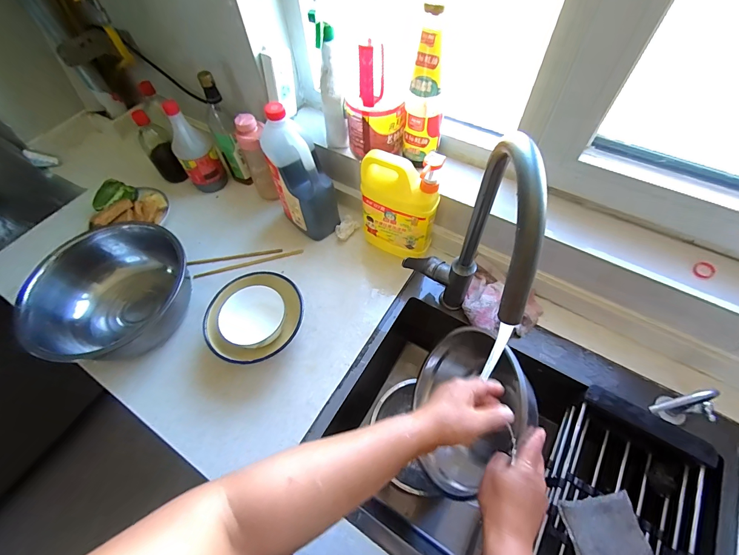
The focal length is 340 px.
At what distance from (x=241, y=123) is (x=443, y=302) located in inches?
21.77

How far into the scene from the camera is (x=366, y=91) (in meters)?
0.562

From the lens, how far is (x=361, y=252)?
76.1 centimetres

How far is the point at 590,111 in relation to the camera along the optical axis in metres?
0.502

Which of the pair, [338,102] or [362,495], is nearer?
[362,495]

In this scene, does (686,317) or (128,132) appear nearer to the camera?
(686,317)

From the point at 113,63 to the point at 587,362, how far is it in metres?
1.448

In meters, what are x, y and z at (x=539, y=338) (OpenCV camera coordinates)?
(0.319, 0.114, 0.636)

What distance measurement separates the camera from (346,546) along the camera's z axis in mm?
484

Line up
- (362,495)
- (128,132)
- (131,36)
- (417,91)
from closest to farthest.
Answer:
(362,495)
(417,91)
(131,36)
(128,132)

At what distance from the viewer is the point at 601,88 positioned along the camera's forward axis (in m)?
0.474

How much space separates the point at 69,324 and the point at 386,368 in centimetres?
65.7

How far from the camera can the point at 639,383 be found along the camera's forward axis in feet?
1.989

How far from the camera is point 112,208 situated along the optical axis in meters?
0.808

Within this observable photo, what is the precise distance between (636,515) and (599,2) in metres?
0.764

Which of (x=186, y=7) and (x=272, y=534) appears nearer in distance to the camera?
(x=272, y=534)

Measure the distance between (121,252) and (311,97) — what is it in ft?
1.848

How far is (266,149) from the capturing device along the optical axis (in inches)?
25.42

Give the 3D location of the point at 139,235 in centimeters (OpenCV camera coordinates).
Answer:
(-47.3, -8.5, 69.5)

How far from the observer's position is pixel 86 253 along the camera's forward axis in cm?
70.4

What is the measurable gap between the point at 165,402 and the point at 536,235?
2.076 feet

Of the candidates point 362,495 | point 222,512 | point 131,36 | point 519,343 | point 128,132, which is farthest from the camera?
point 128,132

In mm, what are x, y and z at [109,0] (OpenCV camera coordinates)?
(-543, -578, 706)
